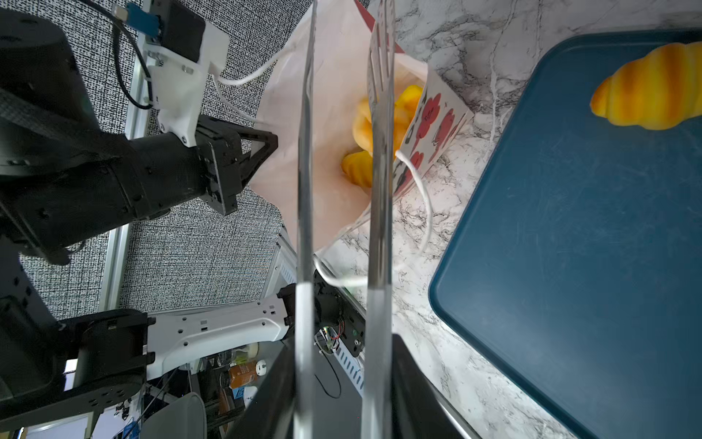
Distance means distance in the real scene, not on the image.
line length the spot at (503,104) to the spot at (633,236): 21.0 cm
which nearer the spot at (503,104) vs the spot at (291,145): the spot at (291,145)
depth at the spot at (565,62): 30.5 cm
